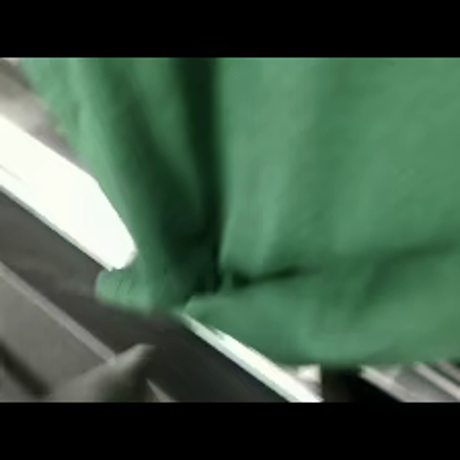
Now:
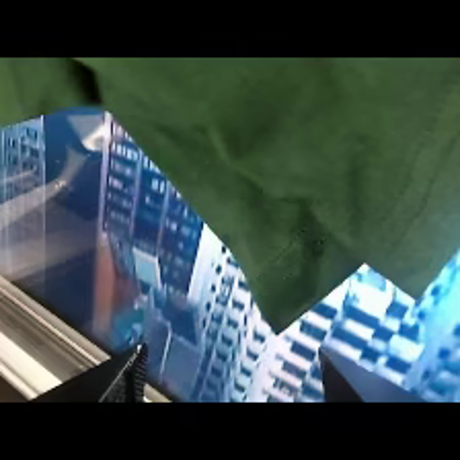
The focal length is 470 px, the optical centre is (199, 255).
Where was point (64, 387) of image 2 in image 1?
on the gripper
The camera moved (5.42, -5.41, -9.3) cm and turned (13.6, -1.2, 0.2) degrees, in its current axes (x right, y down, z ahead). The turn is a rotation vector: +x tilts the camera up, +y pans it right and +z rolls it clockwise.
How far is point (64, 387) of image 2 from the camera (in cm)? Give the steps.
In image 1: it moves with the camera, so can't triangulate
Estimated depth: about 14.5 cm
